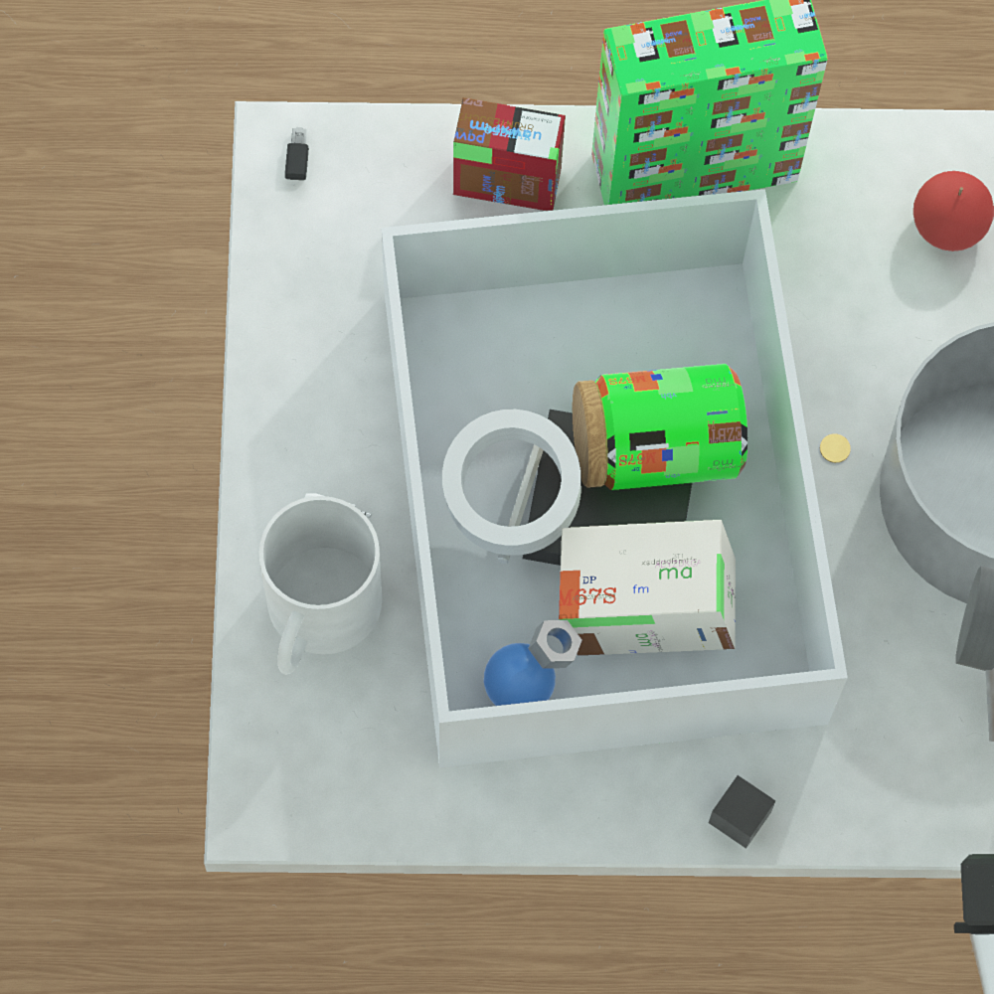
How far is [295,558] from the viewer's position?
2326 millimetres

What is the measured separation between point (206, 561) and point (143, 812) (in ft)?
0.95

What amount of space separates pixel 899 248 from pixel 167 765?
3.673 ft

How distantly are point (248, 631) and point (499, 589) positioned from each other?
0.20 meters

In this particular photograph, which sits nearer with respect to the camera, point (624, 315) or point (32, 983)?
point (624, 315)

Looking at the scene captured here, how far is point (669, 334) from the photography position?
240.1 centimetres

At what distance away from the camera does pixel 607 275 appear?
2.42 m

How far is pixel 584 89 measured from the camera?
3475mm

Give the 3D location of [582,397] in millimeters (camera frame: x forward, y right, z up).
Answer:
(2259, 65, 76)

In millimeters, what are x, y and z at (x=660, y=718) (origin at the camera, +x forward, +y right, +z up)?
(2218, 122, -165)

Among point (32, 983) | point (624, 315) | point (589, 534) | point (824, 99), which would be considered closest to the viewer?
point (589, 534)

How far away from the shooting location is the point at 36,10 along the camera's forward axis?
3501 millimetres

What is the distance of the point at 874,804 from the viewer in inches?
89.28

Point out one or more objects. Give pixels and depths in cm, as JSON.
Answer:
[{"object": "pencil", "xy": [524, 493], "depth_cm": 231.0}, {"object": "box", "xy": [707, 101], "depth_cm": 228.6}]

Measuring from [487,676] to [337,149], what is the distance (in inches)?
19.09

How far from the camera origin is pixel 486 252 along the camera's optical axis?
2347mm

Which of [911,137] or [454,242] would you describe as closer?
[454,242]

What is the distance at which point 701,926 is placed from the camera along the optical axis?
3.12 metres
